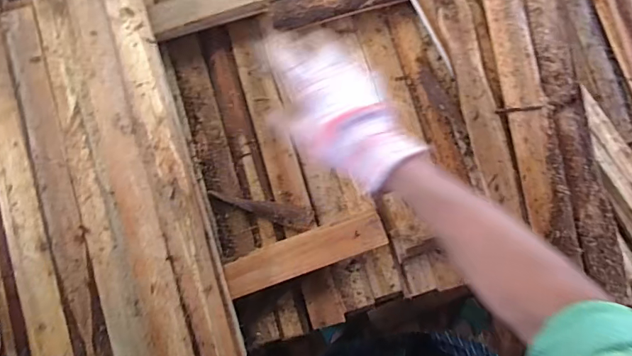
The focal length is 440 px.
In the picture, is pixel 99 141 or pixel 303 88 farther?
pixel 99 141

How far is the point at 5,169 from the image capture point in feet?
1.686

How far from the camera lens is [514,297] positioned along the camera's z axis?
1.151 ft

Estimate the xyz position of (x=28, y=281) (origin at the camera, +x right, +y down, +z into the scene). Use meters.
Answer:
(-0.313, 0.113, 0.492)

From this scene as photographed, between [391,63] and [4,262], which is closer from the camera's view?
[4,262]

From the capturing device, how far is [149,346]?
47.3cm

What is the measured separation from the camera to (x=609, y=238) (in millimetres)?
460

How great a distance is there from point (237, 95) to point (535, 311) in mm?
426

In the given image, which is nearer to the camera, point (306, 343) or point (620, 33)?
point (620, 33)

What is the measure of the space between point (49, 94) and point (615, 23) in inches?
27.27

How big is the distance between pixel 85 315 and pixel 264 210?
223 millimetres

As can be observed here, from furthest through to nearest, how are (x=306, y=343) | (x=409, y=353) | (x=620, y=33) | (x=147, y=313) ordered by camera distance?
1. (x=306, y=343)
2. (x=409, y=353)
3. (x=620, y=33)
4. (x=147, y=313)

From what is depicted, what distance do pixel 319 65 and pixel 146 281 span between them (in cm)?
29.5

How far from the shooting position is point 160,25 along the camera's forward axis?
571 mm

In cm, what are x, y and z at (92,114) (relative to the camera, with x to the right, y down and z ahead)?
(-25.7, -7.2, 52.0)

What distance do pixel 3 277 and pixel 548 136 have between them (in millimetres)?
620

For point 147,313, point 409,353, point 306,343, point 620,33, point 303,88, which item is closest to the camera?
point 303,88

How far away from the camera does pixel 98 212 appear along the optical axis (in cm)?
50.0

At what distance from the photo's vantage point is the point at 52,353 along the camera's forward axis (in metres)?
0.477

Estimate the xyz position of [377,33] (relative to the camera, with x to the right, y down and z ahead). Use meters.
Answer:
(0.085, -0.196, 0.598)

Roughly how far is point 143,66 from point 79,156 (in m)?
0.126

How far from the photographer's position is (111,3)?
0.540 meters

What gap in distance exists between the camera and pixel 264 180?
568mm
